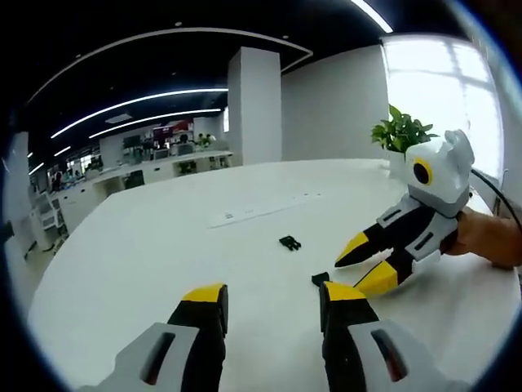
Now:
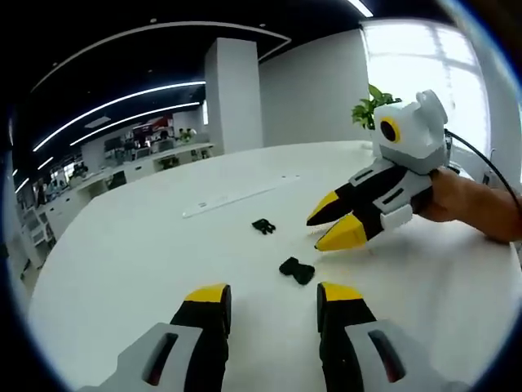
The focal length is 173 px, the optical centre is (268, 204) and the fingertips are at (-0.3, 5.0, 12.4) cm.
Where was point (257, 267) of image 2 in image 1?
[284, 282]
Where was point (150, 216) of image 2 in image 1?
[173, 223]
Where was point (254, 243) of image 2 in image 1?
[280, 259]
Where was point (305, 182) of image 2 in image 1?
[329, 202]
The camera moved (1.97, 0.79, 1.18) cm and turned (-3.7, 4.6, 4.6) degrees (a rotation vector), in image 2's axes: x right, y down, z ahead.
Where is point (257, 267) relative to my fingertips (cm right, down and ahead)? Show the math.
In image 1: (284, 282)
Lens distortion: too large to triangulate
Estimated depth ≈ 15.4 cm
Right of the camera ≈ -1.0 cm
Down from the camera ≈ 5.9 cm
From the fingertips = (right, down, depth) - fingertips = (-1.0, 5.9, 15.4) - (-0.3, 5.0, 12.4) = (-0.7, 0.9, 3.0) cm
Is that point where the fingertips would close? no
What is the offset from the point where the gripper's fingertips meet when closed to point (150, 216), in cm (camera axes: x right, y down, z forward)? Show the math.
In image 1: (173, 223)
Lens distortion: too large to triangulate
Estimated depth ≈ 26.6 cm
Right of the camera ≈ -21.8 cm
Down from the camera ≈ 2.4 cm
From the fingertips = (right, down, depth) - fingertips = (-21.8, 2.4, 26.6) - (-0.3, 5.0, 12.4) = (-21.5, -2.6, 14.2) cm
Is that point where the fingertips would close? no
